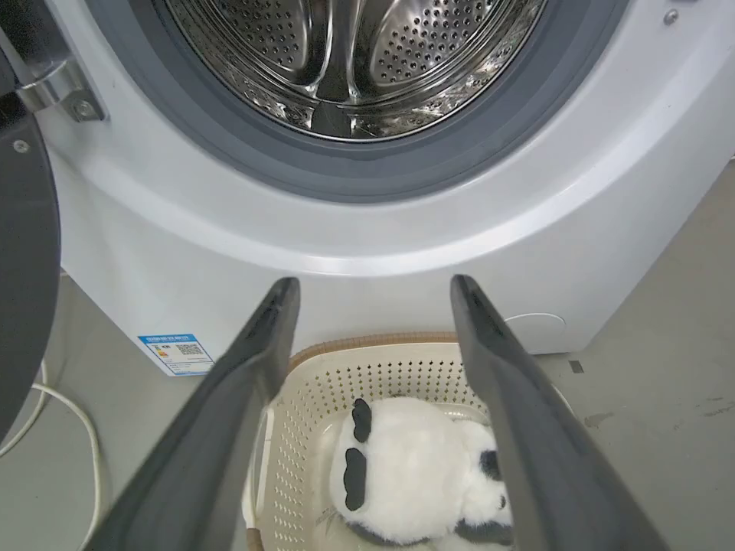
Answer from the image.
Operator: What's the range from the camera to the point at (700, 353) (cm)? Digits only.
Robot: 56.0
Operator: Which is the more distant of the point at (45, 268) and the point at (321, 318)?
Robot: point at (321, 318)
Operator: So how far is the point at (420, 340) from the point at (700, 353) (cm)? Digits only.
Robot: 48.8
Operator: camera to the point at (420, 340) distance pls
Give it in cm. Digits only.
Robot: 43.6
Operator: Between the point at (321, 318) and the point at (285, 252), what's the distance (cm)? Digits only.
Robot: 10.3
